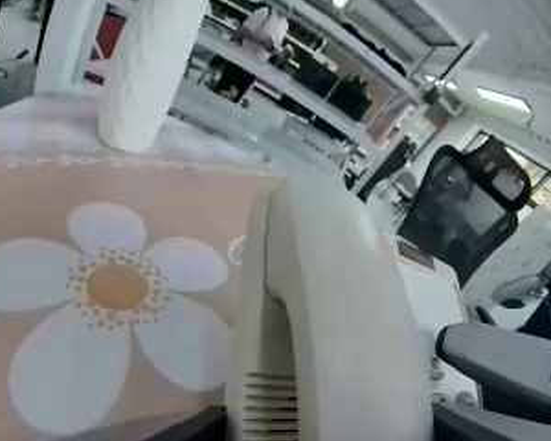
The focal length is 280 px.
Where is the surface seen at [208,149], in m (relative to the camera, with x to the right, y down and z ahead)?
(-0.096, -0.101, 0.401)

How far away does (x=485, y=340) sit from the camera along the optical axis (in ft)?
0.328

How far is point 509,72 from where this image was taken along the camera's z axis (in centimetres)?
248.3

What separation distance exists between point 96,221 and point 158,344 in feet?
0.369

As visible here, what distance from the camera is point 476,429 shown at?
5.1 centimetres

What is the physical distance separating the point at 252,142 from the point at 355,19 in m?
4.895

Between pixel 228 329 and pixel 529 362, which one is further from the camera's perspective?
pixel 228 329

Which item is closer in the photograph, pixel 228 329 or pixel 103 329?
pixel 103 329

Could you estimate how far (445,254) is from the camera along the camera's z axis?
38.01 inches

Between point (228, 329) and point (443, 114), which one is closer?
point (228, 329)

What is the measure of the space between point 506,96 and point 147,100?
4.036 m

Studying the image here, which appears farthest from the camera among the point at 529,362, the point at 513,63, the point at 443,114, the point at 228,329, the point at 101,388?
the point at 443,114

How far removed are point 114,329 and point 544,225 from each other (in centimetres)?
405.3

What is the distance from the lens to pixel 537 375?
0.074 metres

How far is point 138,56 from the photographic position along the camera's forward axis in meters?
0.239

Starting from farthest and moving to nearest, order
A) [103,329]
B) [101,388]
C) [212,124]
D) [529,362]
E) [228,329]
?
[212,124] > [228,329] > [103,329] > [101,388] > [529,362]

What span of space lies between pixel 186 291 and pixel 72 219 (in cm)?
10.4

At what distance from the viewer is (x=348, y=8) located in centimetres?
466.3

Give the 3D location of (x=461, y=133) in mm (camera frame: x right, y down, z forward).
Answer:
(3294, -1715, 4322)

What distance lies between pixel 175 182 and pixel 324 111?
1.554 metres

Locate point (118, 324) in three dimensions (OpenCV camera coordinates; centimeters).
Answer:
(-9.7, 5.9, 15.4)

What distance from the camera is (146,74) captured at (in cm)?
25.2

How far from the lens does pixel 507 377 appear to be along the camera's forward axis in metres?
0.082
